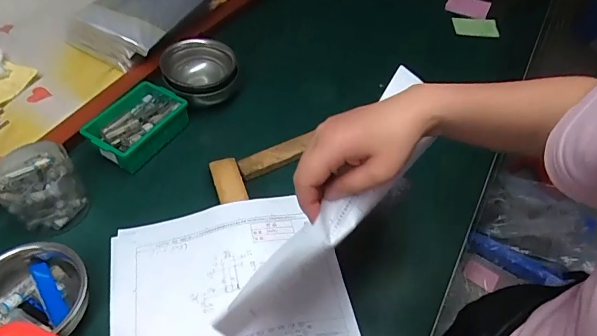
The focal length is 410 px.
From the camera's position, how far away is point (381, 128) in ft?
1.03

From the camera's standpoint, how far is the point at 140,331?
1.619 ft

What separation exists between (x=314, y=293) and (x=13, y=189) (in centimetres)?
40.4

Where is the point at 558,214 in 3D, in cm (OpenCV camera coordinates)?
(80.4, 14.4, 126.8)

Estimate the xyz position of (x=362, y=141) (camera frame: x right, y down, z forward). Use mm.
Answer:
(48, -20, 303)

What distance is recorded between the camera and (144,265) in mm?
540

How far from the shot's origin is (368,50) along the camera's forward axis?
3.370 feet

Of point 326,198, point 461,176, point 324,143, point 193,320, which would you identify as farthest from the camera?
point 461,176

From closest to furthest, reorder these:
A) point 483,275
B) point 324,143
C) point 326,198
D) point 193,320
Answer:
point 324,143, point 326,198, point 193,320, point 483,275

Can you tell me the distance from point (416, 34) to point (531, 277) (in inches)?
31.02

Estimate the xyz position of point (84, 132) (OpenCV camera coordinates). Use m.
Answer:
(-0.312, -0.051, 0.596)

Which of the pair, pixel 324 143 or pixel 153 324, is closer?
pixel 324 143

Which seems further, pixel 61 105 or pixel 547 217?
pixel 547 217

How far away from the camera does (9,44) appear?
0.76m

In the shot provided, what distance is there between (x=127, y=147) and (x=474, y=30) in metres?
0.73

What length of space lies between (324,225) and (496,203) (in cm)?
115.7

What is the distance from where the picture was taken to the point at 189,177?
2.573 feet

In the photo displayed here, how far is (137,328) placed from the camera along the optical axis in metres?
0.49

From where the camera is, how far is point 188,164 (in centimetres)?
77.3

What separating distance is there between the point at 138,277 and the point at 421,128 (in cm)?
40.9

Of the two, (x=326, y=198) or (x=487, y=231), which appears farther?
(x=487, y=231)

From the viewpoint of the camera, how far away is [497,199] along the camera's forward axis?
51.87 inches

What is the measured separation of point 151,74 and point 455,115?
0.51m
